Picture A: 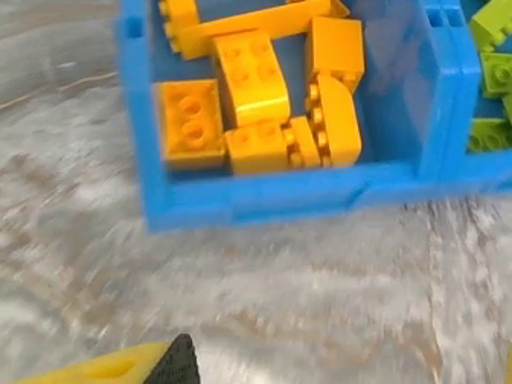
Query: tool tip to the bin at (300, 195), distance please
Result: Approximately 215 millimeters
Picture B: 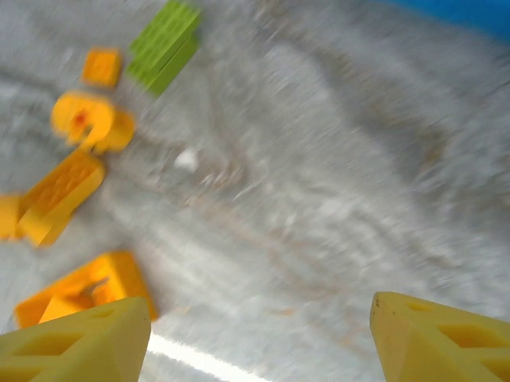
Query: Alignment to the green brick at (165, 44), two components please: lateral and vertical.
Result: Left 76 millimeters, up 73 millimeters
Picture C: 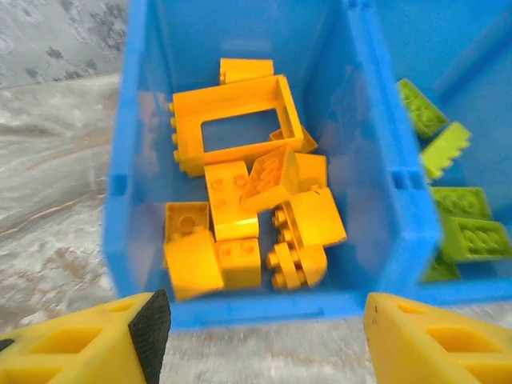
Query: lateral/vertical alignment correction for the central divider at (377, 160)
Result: Right 64 millimeters, up 12 millimeters
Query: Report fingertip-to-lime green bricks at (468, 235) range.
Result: Approximately 222 millimeters
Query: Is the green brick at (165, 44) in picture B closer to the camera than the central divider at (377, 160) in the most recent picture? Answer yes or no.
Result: No
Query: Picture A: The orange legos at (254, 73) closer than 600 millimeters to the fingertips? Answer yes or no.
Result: Yes
